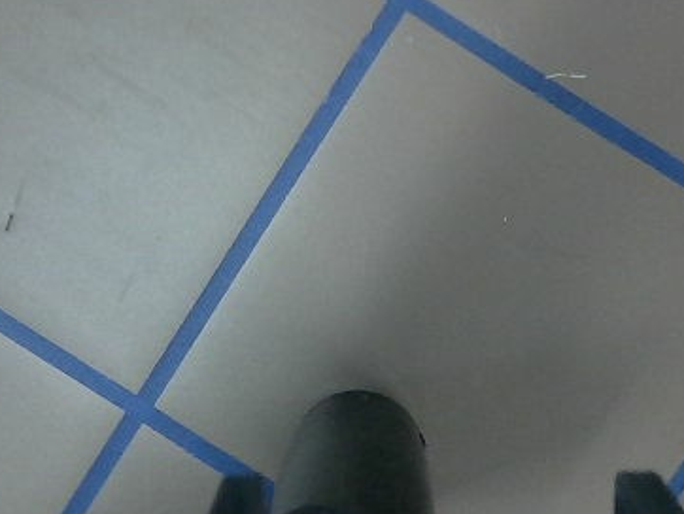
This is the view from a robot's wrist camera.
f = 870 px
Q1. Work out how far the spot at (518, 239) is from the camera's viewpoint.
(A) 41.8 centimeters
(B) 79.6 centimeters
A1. A

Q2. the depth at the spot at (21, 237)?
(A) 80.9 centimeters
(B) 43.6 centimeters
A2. B

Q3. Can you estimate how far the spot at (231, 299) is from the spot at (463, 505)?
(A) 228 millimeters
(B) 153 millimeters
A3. B

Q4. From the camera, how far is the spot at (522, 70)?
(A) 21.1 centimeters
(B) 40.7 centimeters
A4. B

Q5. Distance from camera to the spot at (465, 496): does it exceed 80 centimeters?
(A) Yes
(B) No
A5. B

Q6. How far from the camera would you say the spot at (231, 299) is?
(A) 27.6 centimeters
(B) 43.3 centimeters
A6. B

